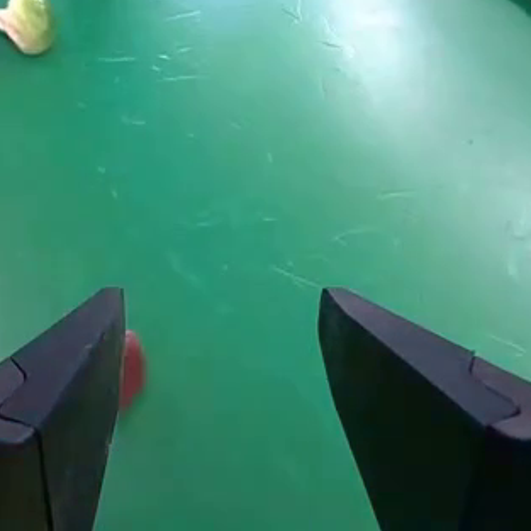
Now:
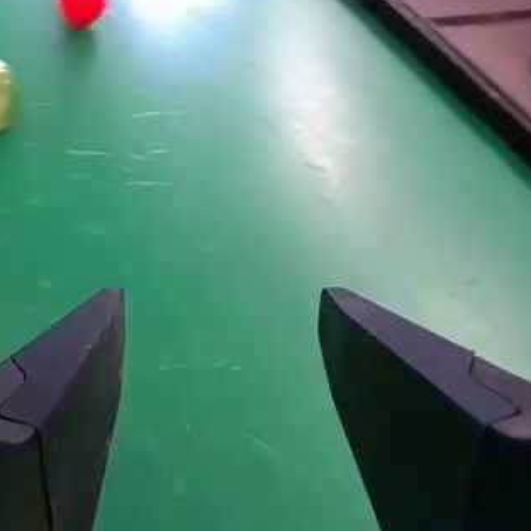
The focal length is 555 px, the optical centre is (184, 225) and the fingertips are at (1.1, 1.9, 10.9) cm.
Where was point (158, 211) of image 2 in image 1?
[191, 100]
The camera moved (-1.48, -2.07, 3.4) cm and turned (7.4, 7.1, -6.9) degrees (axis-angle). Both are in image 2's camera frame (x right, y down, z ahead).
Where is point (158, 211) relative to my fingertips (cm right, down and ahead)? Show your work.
Match in image 1: (191, 100)
Lens distortion: small
Corrected for the turn = (191, 100) rotated by (-7.4, -7.1, 6.9) degrees = (133, 171)
Disparity in y = 171 - 211 = -40 px
Pixels from centre = 171 - 225 = -54 px
Depth = (focal length * move down - pixels from centre * move ahead) / disparity = (555 * (-2.07) - (-54) * 3.4) / (-40) = (-1148.85 - (-183.6)) / (-40) = -965.25 / (-40) = 24.1 cm
Right of the camera = (x - centre x) * depth / focal length = (158 - 184) * 24.1 / 555 = -1.1 cm
Down from the camera = (y - centre y) * depth / focal length = (211 - 225) * 24.1 / 555 = -0.6 cm
From the fingertips = (right, down, depth) - fingertips = (-1.1, -0.6, 24.1) - (1.1, 1.9, 10.9) = (-2.2, -2.5, 13.2) cm
Between the fingers? no
